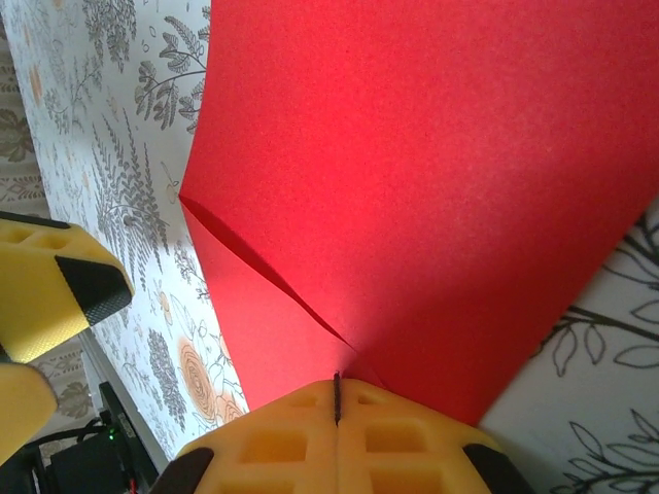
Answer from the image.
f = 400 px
Q: Estimate the left/right move needed to align the gripper with the bright red creased paper sheet at pixel (415, 175). Report lengths in centimetres.
A: 1.2 cm to the right
